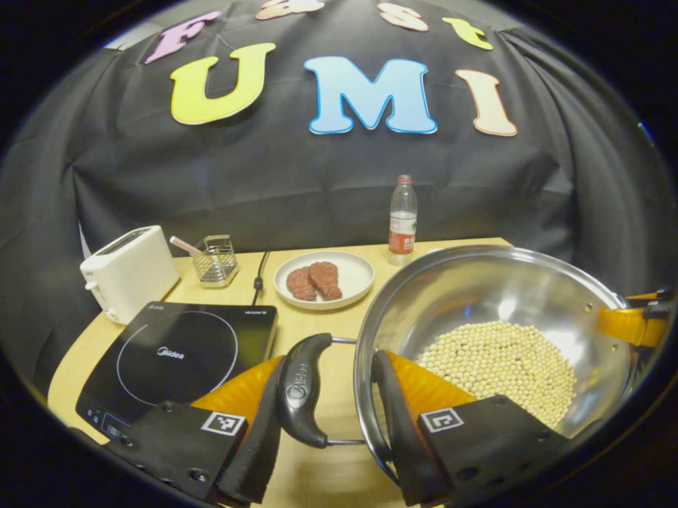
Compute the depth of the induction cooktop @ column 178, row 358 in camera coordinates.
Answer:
22.5 centimeters
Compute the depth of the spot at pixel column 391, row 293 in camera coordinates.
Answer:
16.9 centimeters
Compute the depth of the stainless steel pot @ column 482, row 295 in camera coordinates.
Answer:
21.3 centimeters
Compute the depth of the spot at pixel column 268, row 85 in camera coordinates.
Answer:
44.0 centimeters
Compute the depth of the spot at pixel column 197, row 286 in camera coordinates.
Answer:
49.9 centimeters
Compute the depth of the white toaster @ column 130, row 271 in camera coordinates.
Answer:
33.5 centimeters
